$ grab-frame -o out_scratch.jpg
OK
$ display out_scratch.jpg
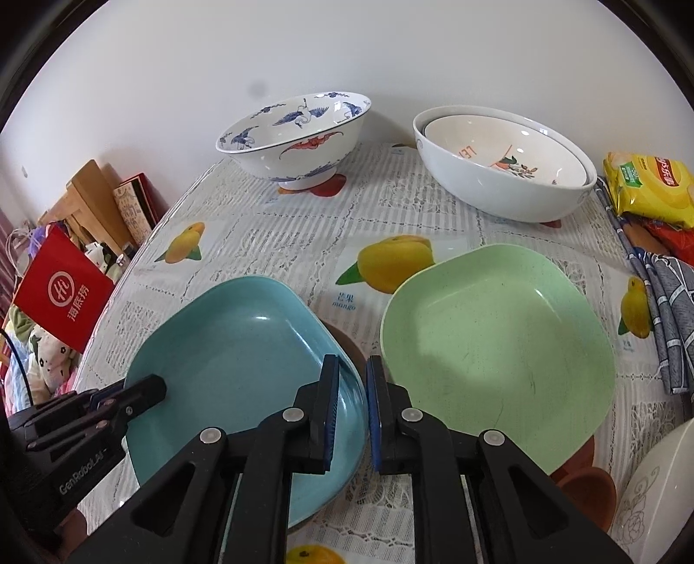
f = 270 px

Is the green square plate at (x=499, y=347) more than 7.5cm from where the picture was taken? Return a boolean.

True

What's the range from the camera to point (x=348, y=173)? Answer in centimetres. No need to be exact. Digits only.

29

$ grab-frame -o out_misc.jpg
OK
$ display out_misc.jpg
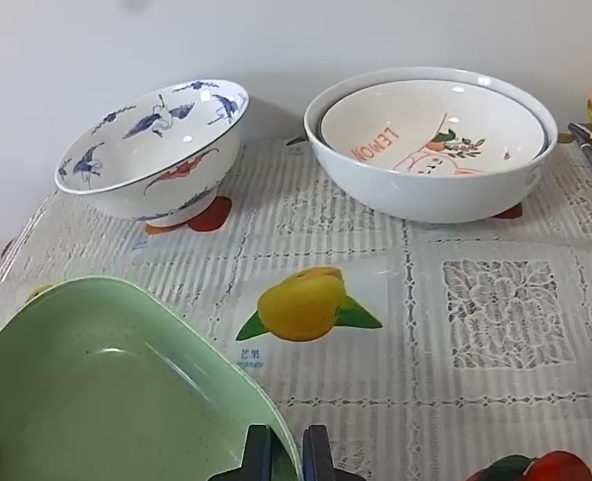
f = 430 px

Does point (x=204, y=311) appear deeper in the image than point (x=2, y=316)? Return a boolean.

False

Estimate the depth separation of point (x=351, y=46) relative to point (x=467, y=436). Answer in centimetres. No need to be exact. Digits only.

20

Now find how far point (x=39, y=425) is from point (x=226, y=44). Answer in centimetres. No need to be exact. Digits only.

38

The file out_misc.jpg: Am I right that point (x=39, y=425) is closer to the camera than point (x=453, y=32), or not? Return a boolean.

True

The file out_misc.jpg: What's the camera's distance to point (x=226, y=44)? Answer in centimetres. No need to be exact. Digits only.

40

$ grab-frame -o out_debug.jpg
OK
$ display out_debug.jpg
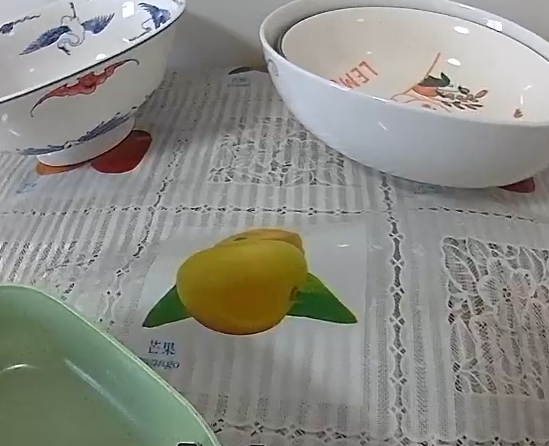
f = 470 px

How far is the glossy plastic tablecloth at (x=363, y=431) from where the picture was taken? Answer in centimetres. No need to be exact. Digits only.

16

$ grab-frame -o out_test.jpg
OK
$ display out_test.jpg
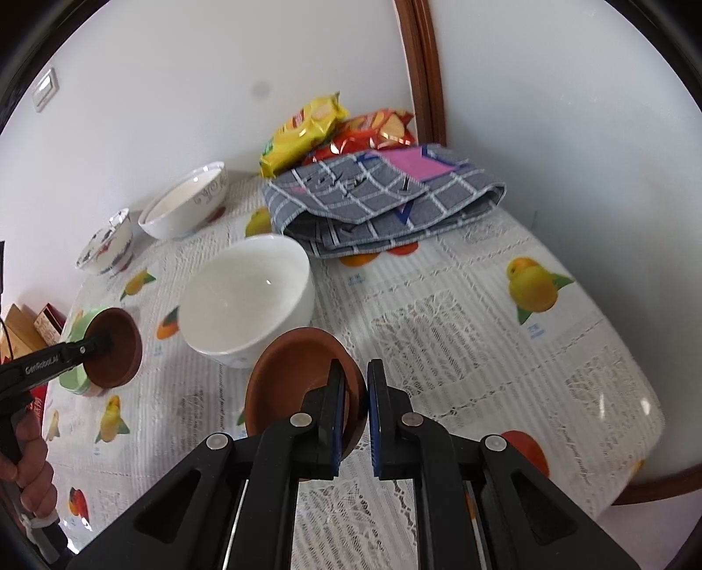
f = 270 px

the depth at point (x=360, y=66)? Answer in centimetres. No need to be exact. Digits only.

41

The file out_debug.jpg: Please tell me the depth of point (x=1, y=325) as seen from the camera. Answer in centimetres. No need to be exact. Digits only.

14

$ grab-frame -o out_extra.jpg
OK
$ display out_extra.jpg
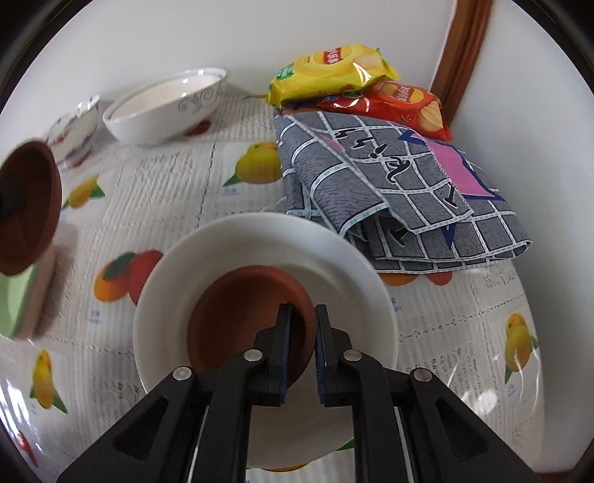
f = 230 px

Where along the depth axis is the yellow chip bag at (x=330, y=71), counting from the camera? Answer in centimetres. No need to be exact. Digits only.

23

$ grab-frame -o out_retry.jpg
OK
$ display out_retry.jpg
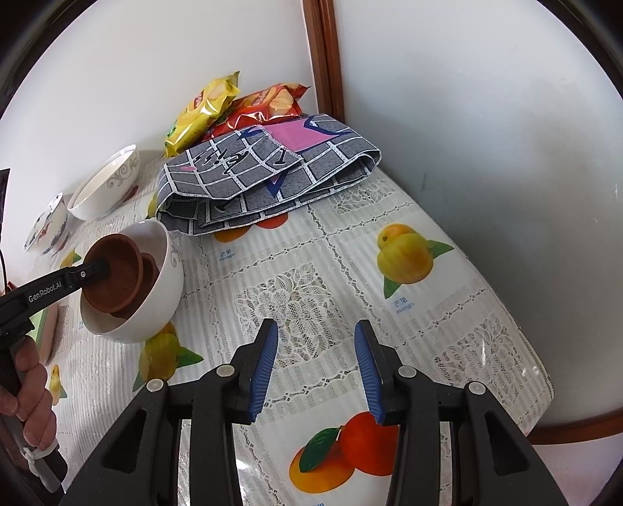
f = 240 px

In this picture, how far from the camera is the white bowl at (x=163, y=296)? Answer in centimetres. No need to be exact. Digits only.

15

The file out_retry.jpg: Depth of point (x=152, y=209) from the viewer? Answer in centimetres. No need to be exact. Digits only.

30

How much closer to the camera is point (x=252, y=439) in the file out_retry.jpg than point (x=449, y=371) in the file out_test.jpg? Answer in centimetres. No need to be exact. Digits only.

5

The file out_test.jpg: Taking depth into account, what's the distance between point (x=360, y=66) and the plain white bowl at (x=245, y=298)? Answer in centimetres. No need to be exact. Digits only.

52

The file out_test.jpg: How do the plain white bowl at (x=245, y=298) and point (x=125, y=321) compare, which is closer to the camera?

point (x=125, y=321)

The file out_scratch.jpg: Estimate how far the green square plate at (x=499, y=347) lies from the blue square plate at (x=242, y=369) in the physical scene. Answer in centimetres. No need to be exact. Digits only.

16

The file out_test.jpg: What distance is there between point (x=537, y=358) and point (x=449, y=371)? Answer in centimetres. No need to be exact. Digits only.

7

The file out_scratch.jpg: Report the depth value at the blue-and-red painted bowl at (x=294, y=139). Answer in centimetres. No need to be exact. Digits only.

19

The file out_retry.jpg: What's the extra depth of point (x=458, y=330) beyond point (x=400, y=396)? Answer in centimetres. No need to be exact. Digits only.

9

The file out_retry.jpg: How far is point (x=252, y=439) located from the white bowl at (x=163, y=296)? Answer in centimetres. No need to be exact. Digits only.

12

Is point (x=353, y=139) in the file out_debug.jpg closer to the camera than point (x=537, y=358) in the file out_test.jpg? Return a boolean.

False

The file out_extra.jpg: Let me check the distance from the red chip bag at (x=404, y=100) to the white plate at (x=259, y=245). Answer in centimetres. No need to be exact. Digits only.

30

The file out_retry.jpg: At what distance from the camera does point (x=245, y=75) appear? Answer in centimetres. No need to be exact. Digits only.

40

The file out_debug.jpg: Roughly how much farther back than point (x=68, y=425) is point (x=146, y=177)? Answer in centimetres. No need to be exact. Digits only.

14

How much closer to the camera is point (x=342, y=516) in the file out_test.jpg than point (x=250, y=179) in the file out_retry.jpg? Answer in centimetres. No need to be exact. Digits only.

11

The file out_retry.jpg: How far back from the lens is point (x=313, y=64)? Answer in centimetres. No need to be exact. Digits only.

42

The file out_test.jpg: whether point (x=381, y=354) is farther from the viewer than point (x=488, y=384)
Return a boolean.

True

